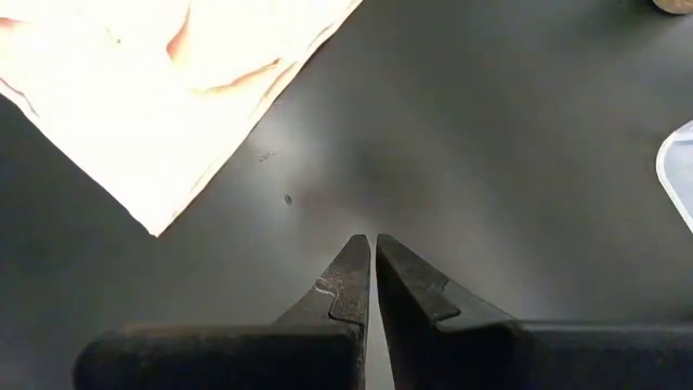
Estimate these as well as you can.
**Question:** How far into the scene is the surface at (264, 220), counting from the camera?
A) 244 mm B) 397 mm
**Answer:** A) 244 mm

**Question:** In this picture, how far from the camera is the surface at (344, 258)?
A) 19 mm B) 186 mm C) 41 mm D) 87 mm
**Answer:** D) 87 mm

**Question:** Which one is closer up, the surface at (68, 24) or the surface at (425, 310)?
A) the surface at (425, 310) B) the surface at (68, 24)
**Answer:** A) the surface at (425, 310)

**Question:** camera to the surface at (64, 152) distance pls
A) 231 mm B) 460 mm C) 914 mm D) 116 mm
**Answer:** A) 231 mm

**Question:** What's the depth to the surface at (248, 273)?
A) 132 mm B) 249 mm
**Answer:** B) 249 mm

**Question:** i need the depth for the surface at (68, 349)
A) 260 mm B) 1246 mm C) 2726 mm D) 570 mm
**Answer:** A) 260 mm

**Question:** Find the real distance, not the image one, between the surface at (425, 310) and the surface at (344, 258).
A) 14 mm B) 7 mm C) 28 mm D) 57 mm
**Answer:** C) 28 mm

**Question:** Estimate the true distance between the surface at (248, 273) and the surface at (68, 349).
A) 151 mm B) 309 mm
**Answer:** A) 151 mm

